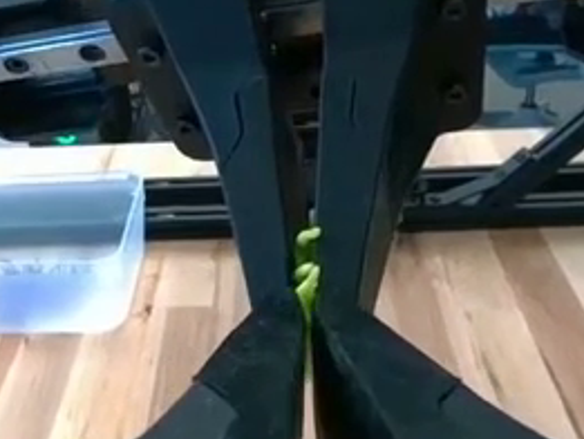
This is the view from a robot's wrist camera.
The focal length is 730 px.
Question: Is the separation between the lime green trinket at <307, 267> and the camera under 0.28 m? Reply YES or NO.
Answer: YES

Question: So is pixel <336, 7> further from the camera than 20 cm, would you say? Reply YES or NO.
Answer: NO

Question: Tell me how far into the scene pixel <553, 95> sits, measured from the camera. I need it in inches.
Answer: Close to 94.6 in.

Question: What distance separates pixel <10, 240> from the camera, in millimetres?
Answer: 598 mm, roughly.

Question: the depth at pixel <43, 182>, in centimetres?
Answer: Pixel <43, 182> sits about 58.5 cm away.

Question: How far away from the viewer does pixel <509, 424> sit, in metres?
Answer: Roughly 0.068 m from the viewpoint.

